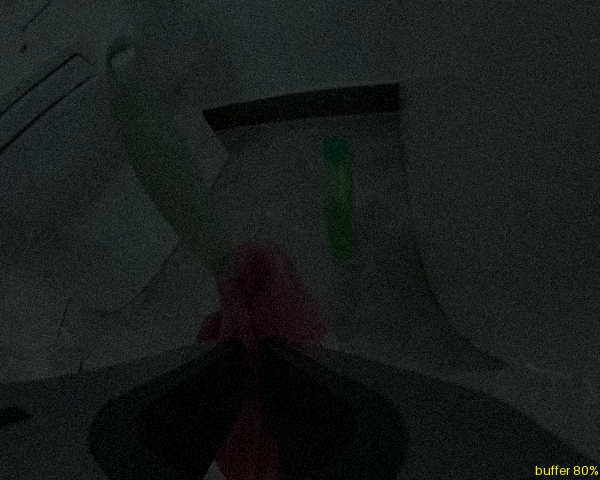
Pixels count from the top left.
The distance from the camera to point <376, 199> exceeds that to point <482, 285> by 23.9 cm.
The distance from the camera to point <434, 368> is 32.6 cm.
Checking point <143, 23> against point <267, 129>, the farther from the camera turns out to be point <267, 129>.
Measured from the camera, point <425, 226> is 40.1 cm away.
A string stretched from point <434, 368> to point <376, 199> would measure 33.5 cm.
